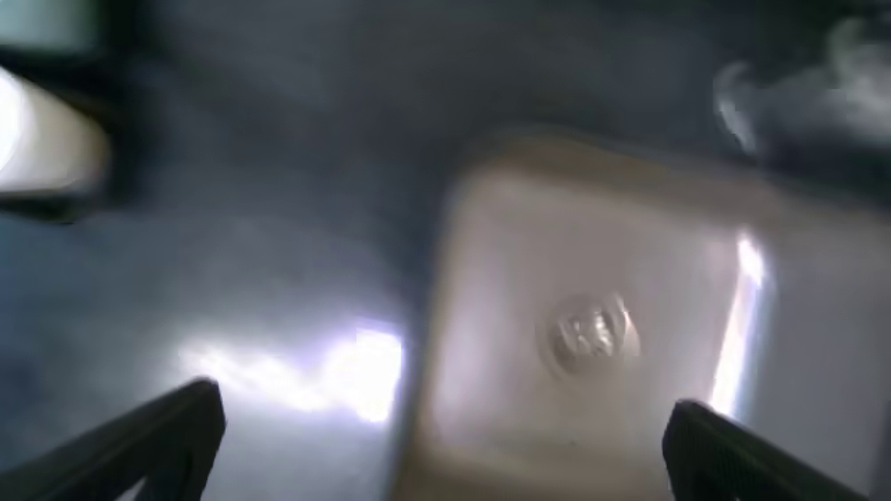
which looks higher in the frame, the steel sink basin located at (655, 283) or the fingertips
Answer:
the steel sink basin located at (655, 283)
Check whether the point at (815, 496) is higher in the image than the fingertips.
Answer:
no
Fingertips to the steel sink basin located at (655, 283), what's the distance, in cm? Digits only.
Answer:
32.2
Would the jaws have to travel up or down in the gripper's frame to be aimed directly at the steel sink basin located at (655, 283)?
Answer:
down
